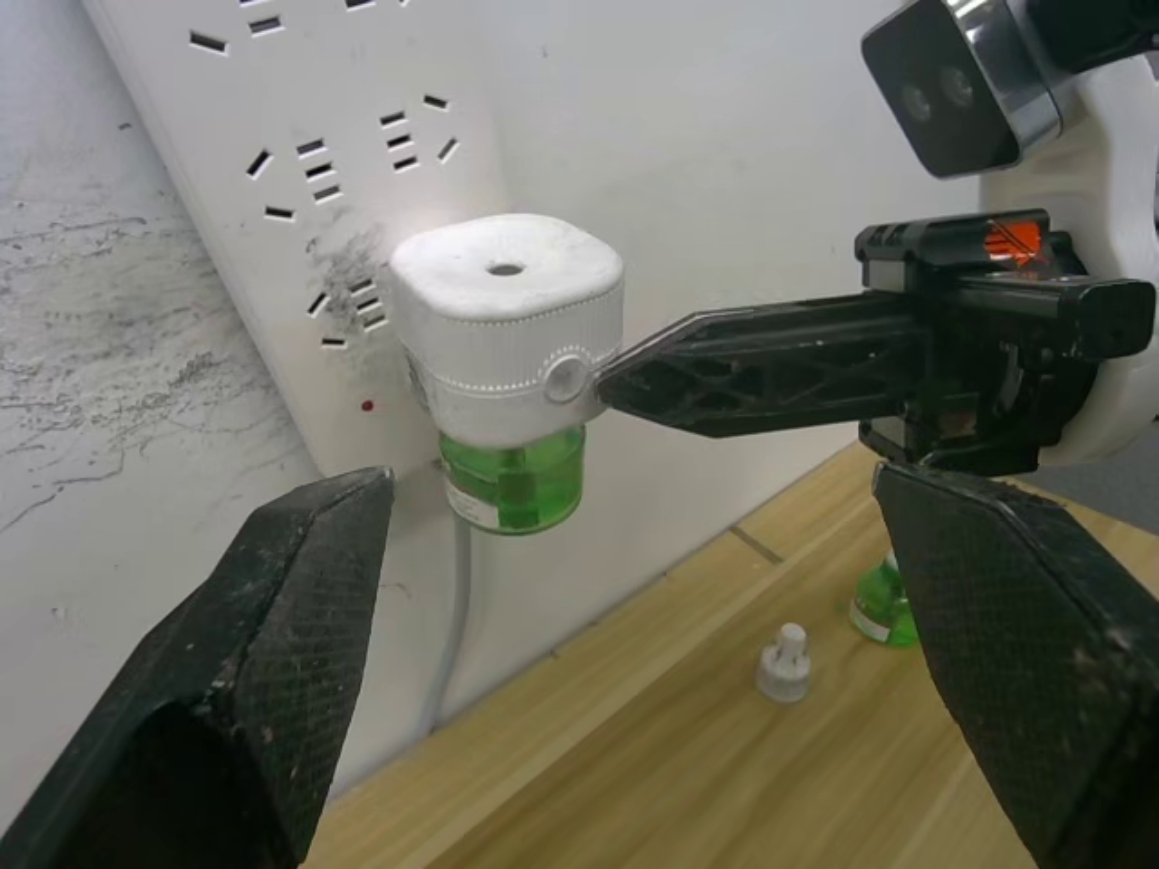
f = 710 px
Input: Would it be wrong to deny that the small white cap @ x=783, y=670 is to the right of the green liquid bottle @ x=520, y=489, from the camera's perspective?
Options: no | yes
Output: yes
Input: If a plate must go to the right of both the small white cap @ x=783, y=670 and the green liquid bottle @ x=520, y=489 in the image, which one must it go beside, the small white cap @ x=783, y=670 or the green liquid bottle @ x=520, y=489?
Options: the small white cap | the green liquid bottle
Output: the small white cap
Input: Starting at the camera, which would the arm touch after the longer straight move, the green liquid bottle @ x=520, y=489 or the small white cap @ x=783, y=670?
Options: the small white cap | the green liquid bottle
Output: the small white cap
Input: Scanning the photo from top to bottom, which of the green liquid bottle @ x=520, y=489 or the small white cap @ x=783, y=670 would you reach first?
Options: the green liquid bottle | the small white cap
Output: the green liquid bottle
